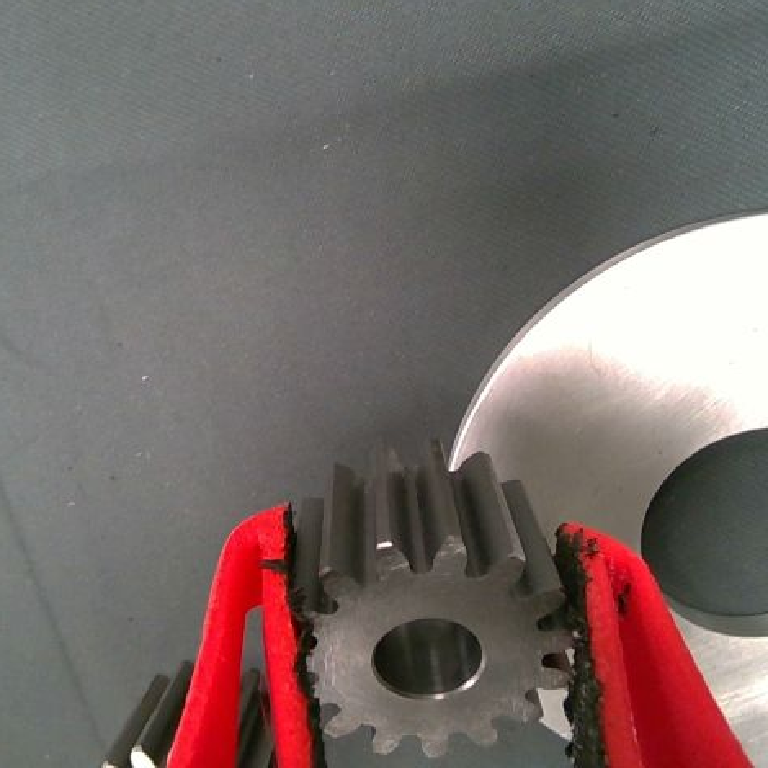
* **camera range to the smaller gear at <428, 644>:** 3.5 inches.
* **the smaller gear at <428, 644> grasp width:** 1.2 inches.
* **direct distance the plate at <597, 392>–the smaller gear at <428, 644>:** 2.8 inches.
